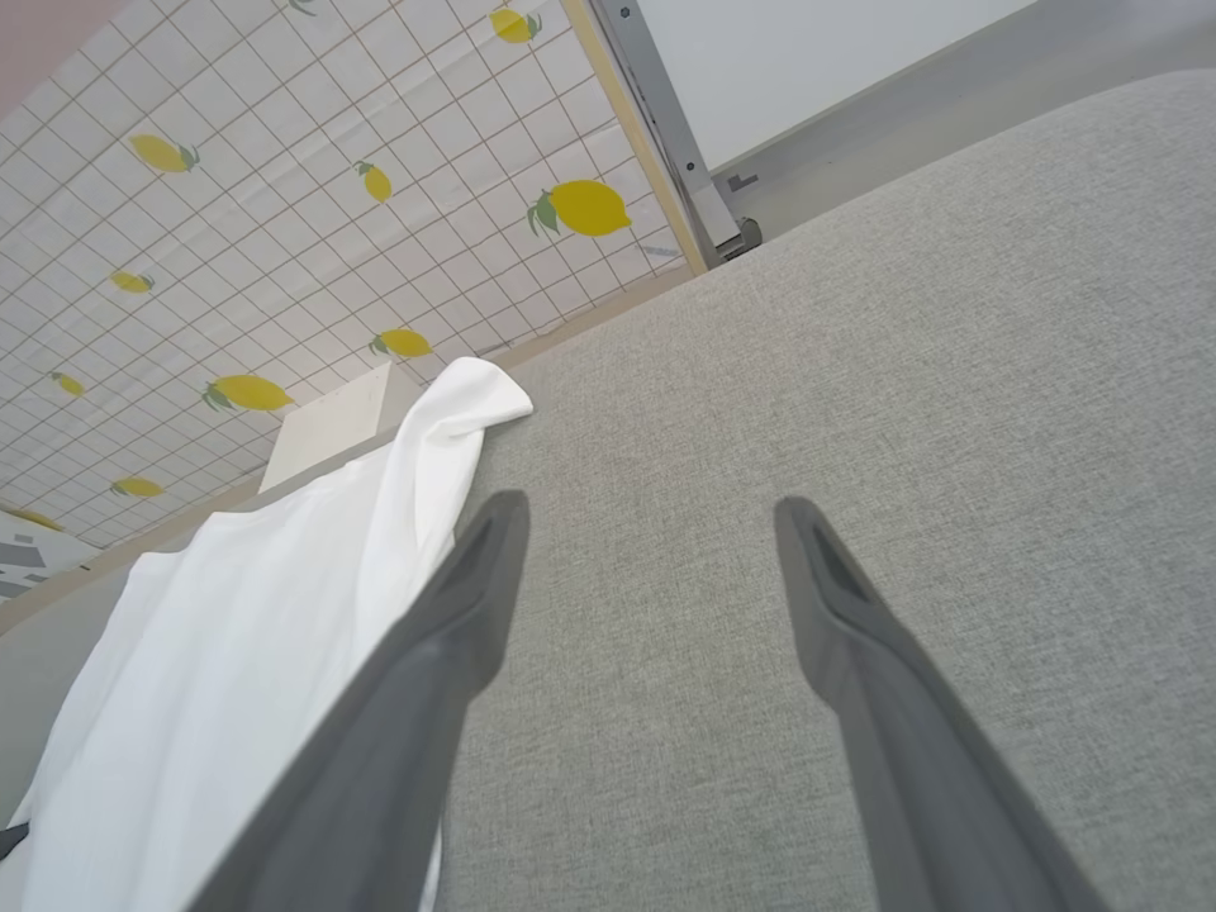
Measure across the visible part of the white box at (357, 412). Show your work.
True span ≈ 23.7 cm
Edges: (270, 457), (417, 383)
Span in the image = sqrt((417 - 270)^2 + (457 - 383)^2) = 165 px
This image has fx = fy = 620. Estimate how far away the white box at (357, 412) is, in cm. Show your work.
Distance = focal length * true span / span in the image = 620 * 23.7 / 165 = 89.1 cm
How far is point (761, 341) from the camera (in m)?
0.282
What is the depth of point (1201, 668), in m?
0.148
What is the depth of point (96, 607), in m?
0.461
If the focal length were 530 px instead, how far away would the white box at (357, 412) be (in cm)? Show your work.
Distance = focal length * true span / span in the image = 530 * 23.7 / 165 = 76.1 cm
